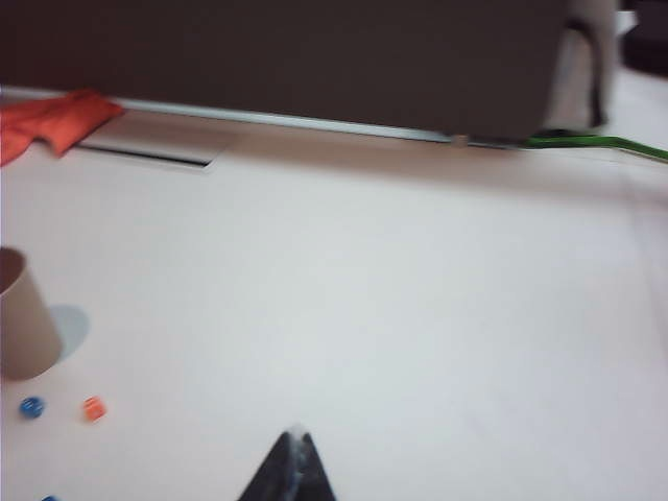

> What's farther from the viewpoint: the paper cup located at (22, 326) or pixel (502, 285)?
pixel (502, 285)
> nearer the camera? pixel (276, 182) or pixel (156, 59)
pixel (276, 182)
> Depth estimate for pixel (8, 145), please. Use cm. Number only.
69.1
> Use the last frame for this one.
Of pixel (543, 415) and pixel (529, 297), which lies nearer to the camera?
pixel (543, 415)
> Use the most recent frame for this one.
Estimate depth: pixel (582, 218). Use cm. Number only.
53.6
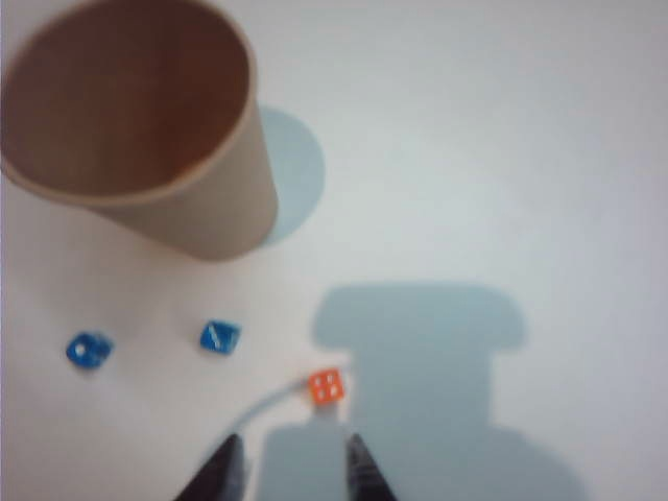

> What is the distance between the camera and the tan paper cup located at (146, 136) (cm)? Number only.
19.6
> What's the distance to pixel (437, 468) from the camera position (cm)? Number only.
18.6
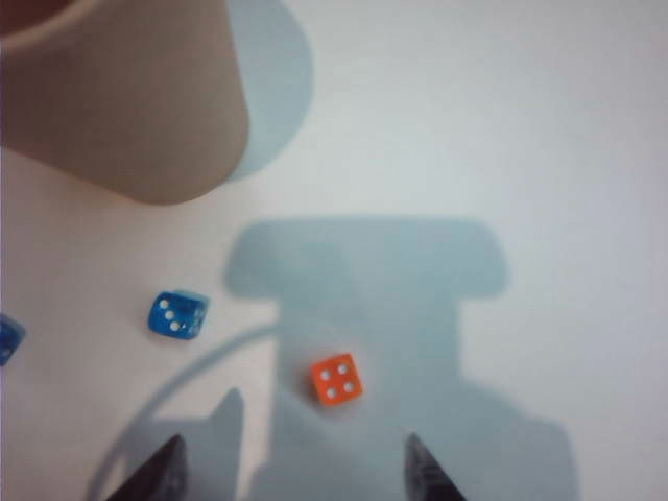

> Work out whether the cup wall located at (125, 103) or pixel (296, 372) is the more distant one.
pixel (296, 372)
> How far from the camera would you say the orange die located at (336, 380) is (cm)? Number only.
13.2
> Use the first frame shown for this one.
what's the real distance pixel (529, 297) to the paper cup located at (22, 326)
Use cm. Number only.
42.8
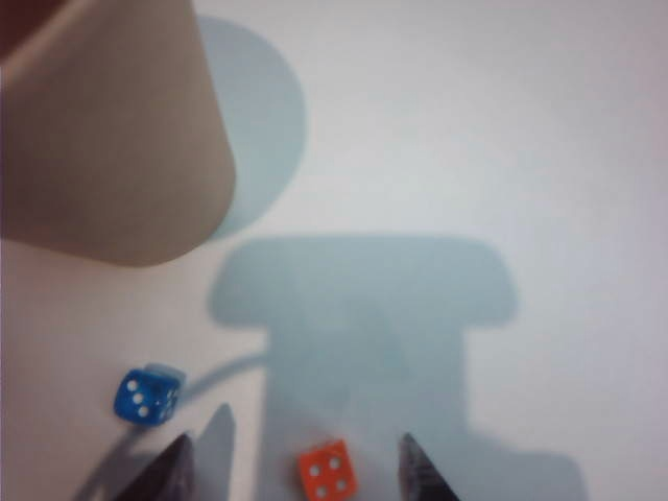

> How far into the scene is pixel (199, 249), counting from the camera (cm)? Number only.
13.9
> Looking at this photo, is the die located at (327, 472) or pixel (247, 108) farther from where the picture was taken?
pixel (247, 108)
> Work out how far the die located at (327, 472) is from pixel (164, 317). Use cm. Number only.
6.1
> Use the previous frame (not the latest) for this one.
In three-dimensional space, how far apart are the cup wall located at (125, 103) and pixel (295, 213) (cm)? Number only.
7.3
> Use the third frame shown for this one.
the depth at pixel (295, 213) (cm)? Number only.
15.2
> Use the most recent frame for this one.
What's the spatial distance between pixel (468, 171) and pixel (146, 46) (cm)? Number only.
10.5
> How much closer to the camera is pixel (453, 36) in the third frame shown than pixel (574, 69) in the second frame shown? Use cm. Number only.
7.2
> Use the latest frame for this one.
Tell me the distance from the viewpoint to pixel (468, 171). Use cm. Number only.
14.5
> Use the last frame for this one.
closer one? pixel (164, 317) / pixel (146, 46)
pixel (146, 46)
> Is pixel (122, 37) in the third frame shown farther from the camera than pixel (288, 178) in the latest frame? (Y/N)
N.
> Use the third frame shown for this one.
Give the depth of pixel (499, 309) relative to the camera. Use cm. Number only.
14.6
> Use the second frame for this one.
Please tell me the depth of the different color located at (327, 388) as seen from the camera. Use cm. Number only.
18.7
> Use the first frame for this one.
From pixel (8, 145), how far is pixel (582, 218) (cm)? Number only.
77.8
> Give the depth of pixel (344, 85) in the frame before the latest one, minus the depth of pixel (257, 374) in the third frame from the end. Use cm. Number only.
-4.0
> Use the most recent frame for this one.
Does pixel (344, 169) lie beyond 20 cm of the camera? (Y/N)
N.
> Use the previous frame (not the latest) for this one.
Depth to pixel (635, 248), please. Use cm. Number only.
15.0
